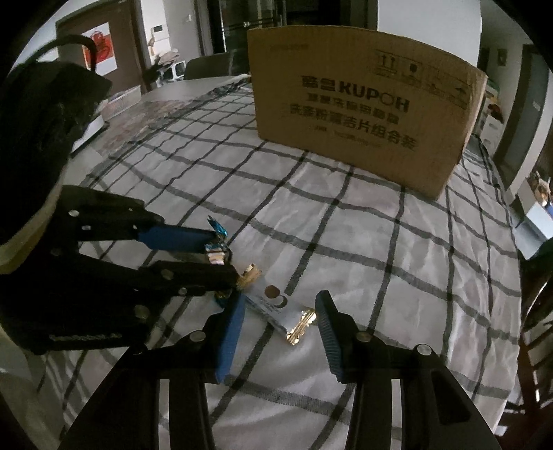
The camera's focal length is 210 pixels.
How far from the checked tablecloth located at [345, 224] is pixel [421, 88] (millimeters)? Tell me briefly.
My estimate is 137mm.
Depth to the checked tablecloth located at [345, 224], please. (Unit: millimeters) Tell me briefly.
The depth is 168mm.
How far back from the lens is pixel [421, 88] (millimeters)? Tell me briefly.
I'd say 109mm.
Could you estimate how far pixel [376, 191] is from the camera (millimeters)? Tell me briefly.
192mm, roughly.
